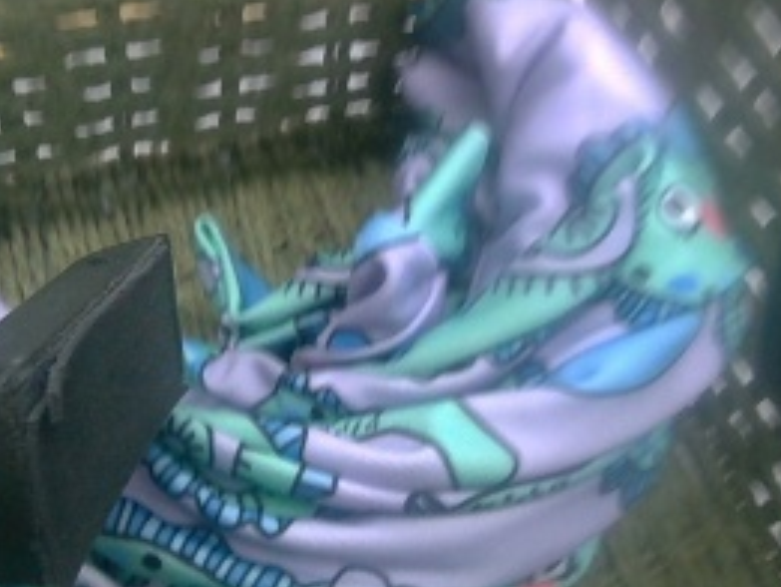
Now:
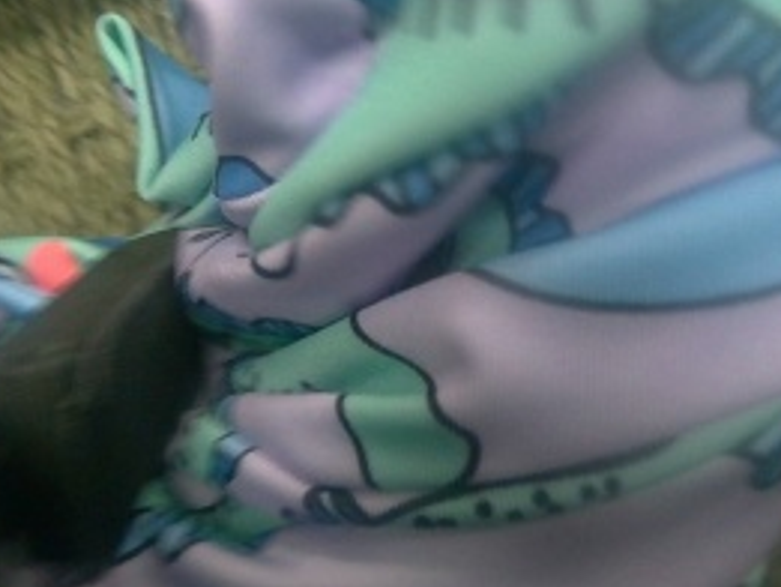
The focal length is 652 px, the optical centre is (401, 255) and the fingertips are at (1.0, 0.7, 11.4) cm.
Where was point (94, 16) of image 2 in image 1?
[153, 210]
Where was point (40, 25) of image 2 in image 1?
[113, 211]
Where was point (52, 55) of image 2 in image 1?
[120, 232]
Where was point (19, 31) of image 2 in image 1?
[97, 214]
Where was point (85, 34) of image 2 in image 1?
[144, 221]
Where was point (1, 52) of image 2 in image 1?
[82, 227]
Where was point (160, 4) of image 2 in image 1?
[200, 206]
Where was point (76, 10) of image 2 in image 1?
[140, 203]
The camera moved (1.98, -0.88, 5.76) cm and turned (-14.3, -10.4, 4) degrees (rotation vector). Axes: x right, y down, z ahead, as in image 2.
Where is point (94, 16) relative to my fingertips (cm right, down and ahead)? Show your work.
In image 1: (153, 210)
Lens distortion: small
Corrected for the turn = (153, 210) rotated by (14.3, 10.4, -4) degrees = (265, 60)
Disparity in x = 265 − 94 = 171 px
Pixels from centre = 265 − 401 = -136 px
Depth = (focal length × move right − pixels from centre × move ahead) ÷ disparity = (652 × 1.98 − (-136) × 5.76) ÷ 171 = (1290.96 − (-783.36)) ÷ 171 = 2074.32 ÷ 171 = 12.1 cm
Right of the camera = (x − centre x) × depth ÷ focal length = (94 − 401) × 12.1 ÷ 652 = -5.7 cm
Down from the camera = (y − centre y) × depth ÷ focal length = (16 − 255) × 12.1 ÷ 652 = -4.4 cm
From the fingertips = (right, down, depth) − fingertips = (-5.7, -4.4, 12.1) − (1.0, 0.7, 11.4) = (-6.7, -5.1, 0.7) cm
Between the fingers? no
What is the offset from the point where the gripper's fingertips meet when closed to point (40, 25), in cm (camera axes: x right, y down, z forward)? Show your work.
In image 1: (113, 211)
Lens distortion: small
Corrected for the turn = (113, 211) rotated by (14.3, 10.4, -4) degrees = (228, 65)
Disparity in x = 228 − 40 = 188 px
Pixels from centre = 228 − 401 = -173 px
Depth = (focal length × move right − pixels from centre × move ahead) ÷ disparity = (652 × 1.98 − (-173) × 5.76) ÷ 188 = (1290.96 − (-996.48)) ÷ 188 = 2287.44 ÷ 188 = 12.2 cm
Right of the camera = (x − centre x) × depth ÷ focal length = (40 − 401) × 12.2 ÷ 652 = -6.8 cm
Down from the camera = (y − centre y) × depth ÷ focal length = (25 − 255) × 12.2 ÷ 652 = -4.3 cm
From the fingertips = (right, down, depth) − fingertips = (-6.8, -4.3, 12.2) − (1.0, 0.7, 11.4) = (-7.8, -5.0, 0.8) cm
Between the fingers? no
